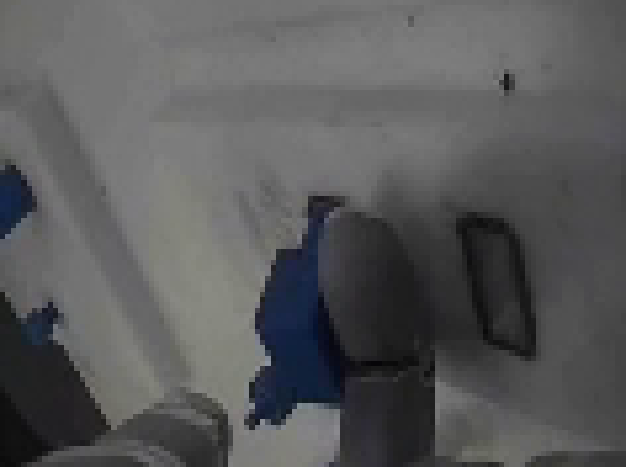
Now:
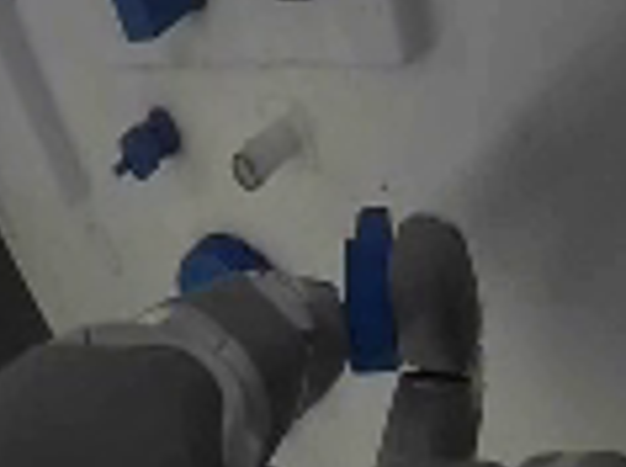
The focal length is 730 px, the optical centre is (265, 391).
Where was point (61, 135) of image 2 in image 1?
[162, 329]
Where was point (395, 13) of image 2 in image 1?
out of view
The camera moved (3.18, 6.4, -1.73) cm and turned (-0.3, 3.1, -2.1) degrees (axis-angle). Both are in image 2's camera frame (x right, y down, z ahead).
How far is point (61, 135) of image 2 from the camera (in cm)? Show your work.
In image 1: (162, 329)
Lens distortion: too large to triangulate
Depth ≈ 29.1 cm
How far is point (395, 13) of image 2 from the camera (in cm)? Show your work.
In image 1: out of view, so can't triangulate
Depth ≈ 13.4 cm
